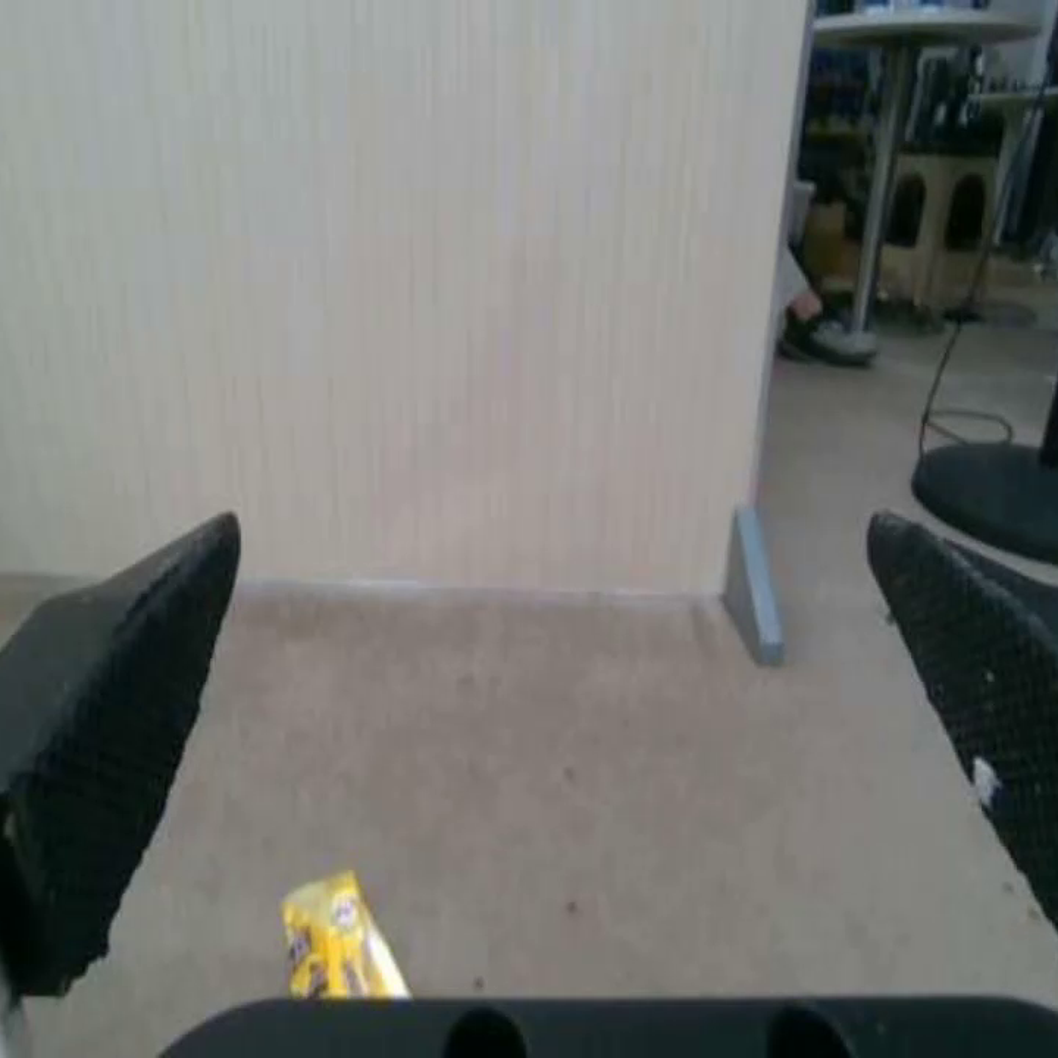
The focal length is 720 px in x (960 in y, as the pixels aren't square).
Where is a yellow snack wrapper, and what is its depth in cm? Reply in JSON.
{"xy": [338, 952], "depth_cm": 53.5}
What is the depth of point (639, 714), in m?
0.81
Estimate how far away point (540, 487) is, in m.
0.98
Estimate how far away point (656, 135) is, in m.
0.82
